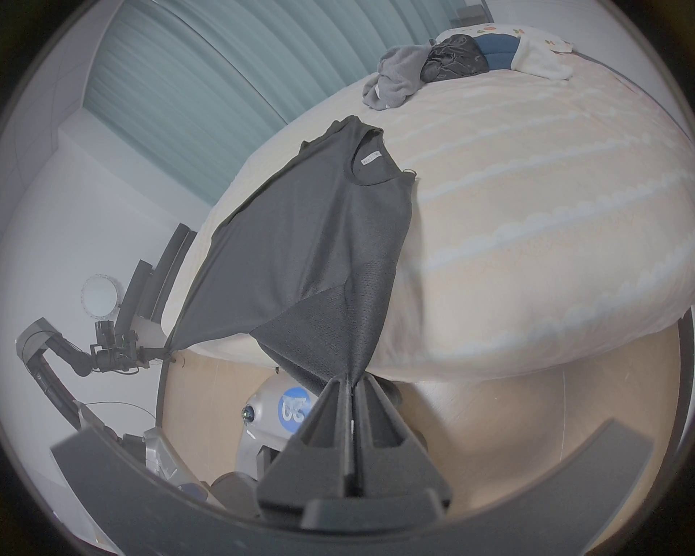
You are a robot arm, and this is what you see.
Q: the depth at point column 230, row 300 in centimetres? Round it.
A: Point column 230, row 300 is at a depth of 26 cm.
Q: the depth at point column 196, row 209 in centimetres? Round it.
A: Point column 196, row 209 is at a depth of 211 cm.
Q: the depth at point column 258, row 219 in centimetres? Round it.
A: Point column 258, row 219 is at a depth of 34 cm.
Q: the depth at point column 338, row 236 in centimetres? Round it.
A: Point column 338, row 236 is at a depth of 20 cm.
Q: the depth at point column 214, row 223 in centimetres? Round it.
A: Point column 214, row 223 is at a depth of 71 cm.
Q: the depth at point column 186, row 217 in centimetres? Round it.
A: Point column 186, row 217 is at a depth of 199 cm.
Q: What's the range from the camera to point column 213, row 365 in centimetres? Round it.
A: In this image, the depth of point column 213, row 365 is roughly 105 cm.
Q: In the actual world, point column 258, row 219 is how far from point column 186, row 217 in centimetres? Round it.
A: The segment joining point column 258, row 219 and point column 186, row 217 has a length of 268 cm.
